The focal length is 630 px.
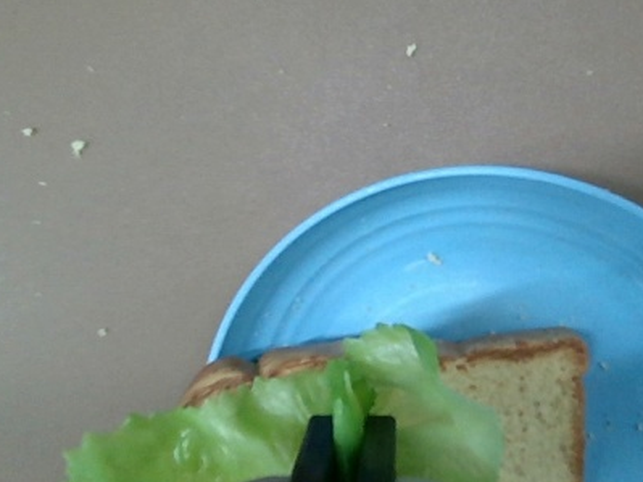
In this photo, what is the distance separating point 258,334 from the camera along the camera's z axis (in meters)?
0.23

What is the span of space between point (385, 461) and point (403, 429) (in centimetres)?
1.6

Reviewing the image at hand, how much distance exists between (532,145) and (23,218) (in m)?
0.21

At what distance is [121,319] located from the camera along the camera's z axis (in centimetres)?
27.3

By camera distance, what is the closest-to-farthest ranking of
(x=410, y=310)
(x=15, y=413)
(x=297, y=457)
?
(x=297, y=457) → (x=410, y=310) → (x=15, y=413)

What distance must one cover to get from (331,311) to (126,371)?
0.10m

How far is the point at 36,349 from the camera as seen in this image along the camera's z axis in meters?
0.29

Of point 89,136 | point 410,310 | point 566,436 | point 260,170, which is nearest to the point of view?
point 566,436

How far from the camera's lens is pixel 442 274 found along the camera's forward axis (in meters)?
0.22

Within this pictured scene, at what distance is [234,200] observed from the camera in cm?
24.8

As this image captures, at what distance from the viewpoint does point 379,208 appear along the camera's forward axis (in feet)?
0.69

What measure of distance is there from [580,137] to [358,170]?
0.08 m

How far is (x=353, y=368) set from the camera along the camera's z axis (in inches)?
6.13

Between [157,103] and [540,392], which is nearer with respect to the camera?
[540,392]

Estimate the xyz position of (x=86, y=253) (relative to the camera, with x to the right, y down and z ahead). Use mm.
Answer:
(-98, 5, 275)

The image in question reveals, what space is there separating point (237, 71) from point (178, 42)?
28mm

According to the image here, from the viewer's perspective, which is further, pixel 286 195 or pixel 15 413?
pixel 15 413

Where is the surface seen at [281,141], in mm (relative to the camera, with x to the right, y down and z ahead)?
(-15, -38, 239)

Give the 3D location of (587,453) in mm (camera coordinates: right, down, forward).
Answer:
(91, 73, 205)

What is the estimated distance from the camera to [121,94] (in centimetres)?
25.9

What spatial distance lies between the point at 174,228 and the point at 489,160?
0.13 meters

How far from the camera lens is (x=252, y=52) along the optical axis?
9.37 inches

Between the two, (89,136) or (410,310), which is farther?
(89,136)
